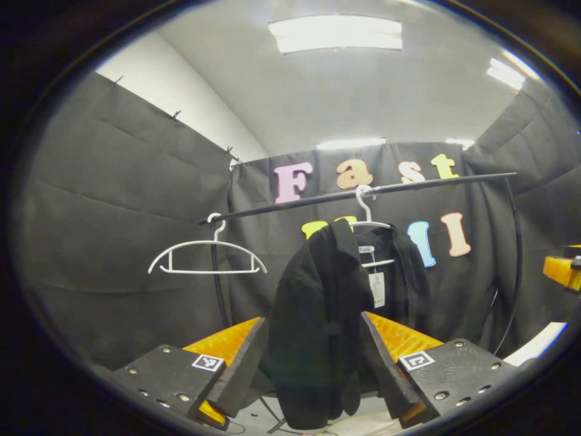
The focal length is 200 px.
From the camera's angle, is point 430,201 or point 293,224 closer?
point 430,201

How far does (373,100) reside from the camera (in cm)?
190.2

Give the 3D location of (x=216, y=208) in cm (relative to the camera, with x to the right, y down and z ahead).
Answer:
(-55.1, -8.5, 137.1)

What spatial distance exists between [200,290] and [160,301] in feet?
0.95

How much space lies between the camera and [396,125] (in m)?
2.18

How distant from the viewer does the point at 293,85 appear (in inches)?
74.96

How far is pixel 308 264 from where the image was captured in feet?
1.07

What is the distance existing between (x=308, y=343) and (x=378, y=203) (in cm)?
100.9

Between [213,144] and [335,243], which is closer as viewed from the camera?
[335,243]

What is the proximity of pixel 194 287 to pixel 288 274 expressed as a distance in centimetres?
90.5

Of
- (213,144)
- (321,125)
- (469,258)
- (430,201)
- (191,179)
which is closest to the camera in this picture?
(469,258)

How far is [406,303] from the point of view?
35.6 cm

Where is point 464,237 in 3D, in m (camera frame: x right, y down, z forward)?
(0.960, 0.119, 0.748)

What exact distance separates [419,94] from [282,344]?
111.59 inches

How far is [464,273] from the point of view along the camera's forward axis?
67.2 cm

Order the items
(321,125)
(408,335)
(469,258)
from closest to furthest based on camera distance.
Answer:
(408,335) → (469,258) → (321,125)

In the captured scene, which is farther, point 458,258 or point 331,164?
point 331,164

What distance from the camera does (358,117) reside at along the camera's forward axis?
7.445 feet

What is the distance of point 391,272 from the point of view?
414mm

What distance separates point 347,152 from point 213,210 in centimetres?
111.5

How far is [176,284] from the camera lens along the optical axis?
85.2 centimetres

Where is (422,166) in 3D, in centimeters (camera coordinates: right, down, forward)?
(88.1, -40.6, 104.1)

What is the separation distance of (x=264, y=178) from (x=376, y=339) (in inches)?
60.96
